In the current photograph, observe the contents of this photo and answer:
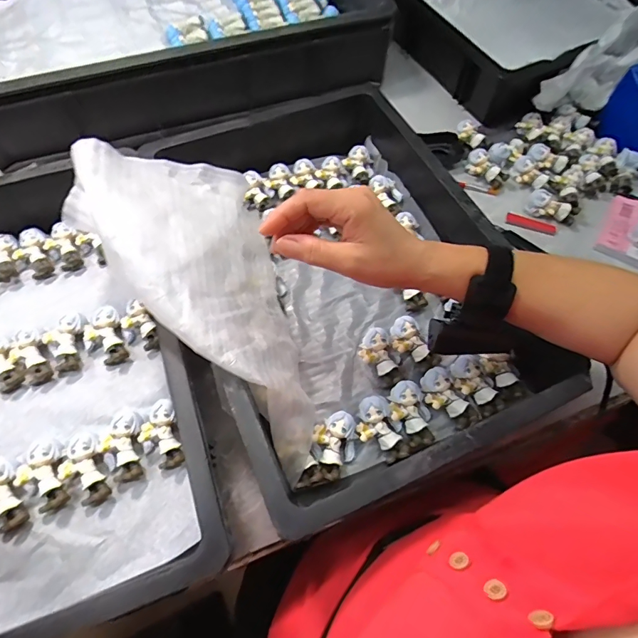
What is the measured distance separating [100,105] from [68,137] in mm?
67

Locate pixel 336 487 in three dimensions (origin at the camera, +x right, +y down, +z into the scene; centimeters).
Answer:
(1.6, 15.8, 38.6)

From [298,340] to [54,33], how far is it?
63.5cm

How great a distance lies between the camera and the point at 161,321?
0.336m

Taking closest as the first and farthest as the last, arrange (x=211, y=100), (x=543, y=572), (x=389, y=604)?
(x=543, y=572), (x=389, y=604), (x=211, y=100)

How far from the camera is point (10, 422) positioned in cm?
39.8

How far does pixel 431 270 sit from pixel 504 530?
0.184m

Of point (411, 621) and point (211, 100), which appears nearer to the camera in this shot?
point (411, 621)

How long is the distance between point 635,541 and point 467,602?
9.0 cm

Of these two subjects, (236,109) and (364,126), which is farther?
(236,109)

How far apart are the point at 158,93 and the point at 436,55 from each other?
0.395 metres

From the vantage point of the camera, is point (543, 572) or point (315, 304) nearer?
point (543, 572)

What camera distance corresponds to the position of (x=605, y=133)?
50.2 cm

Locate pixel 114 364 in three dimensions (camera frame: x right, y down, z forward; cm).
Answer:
(-21.4, 4.8, 43.1)

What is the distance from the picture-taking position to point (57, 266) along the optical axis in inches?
18.89

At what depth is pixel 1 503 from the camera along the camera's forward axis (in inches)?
13.75

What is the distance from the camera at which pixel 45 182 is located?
0.463 meters

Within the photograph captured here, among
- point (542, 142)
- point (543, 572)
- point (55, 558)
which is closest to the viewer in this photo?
point (543, 572)

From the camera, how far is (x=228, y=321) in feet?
1.181

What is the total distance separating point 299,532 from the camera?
0.288 m

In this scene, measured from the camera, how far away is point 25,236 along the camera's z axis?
0.479m

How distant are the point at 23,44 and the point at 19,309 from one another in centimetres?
44.9

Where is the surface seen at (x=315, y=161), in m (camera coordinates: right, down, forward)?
(-0.004, -0.216, 0.566)
